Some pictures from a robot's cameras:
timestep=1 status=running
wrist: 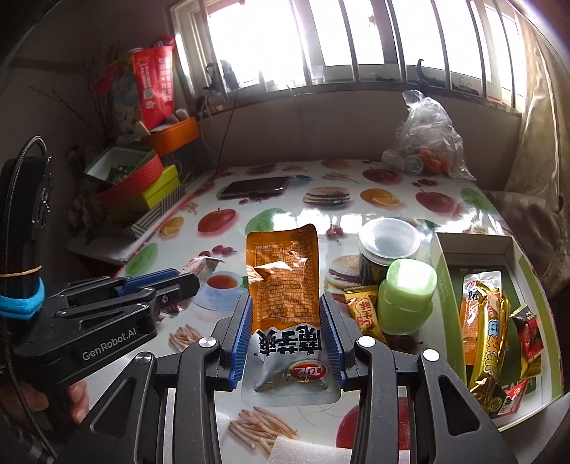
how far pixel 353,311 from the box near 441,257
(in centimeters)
approx. 12.2 centimetres
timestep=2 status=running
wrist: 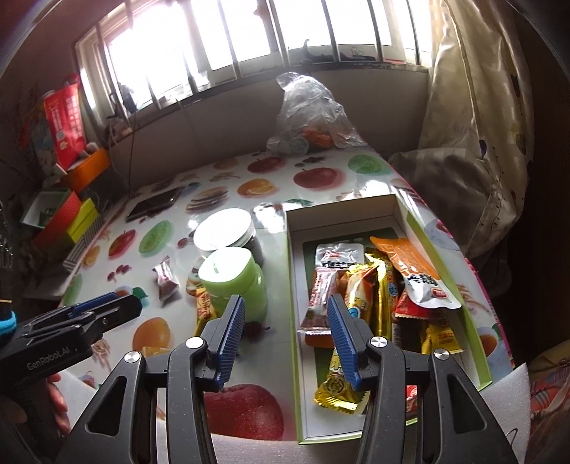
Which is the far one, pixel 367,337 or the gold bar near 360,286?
the gold bar near 360,286
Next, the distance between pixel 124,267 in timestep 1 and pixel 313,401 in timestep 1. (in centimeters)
approx. 44.9 centimetres
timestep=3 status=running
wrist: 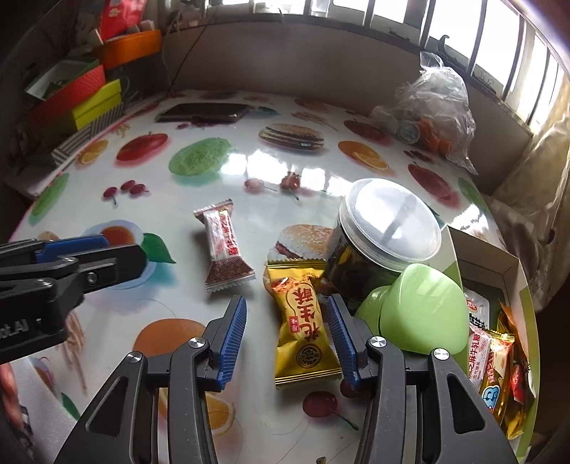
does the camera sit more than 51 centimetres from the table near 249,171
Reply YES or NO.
NO
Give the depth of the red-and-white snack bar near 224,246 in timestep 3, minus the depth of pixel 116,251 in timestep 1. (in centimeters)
-30.1 centimetres
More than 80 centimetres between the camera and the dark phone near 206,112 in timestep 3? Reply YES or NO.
NO
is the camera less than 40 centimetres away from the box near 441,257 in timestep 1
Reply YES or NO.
YES
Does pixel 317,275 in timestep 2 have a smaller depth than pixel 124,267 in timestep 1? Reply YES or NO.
YES
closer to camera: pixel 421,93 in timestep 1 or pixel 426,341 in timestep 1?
pixel 426,341 in timestep 1
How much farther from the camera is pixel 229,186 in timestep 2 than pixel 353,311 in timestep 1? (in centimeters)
24.1 centimetres
